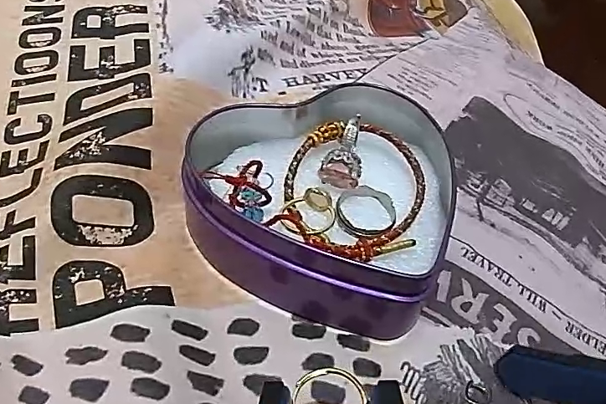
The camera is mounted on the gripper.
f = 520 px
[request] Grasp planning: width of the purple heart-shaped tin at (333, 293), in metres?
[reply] Best guess: 0.096 metres.
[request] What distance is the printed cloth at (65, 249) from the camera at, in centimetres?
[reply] I'd say 16.1 centimetres.
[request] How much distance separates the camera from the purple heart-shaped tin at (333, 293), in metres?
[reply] Estimated at 0.163 metres.
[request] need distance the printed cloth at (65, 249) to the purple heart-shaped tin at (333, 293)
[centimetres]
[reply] Just about 9.4 centimetres.
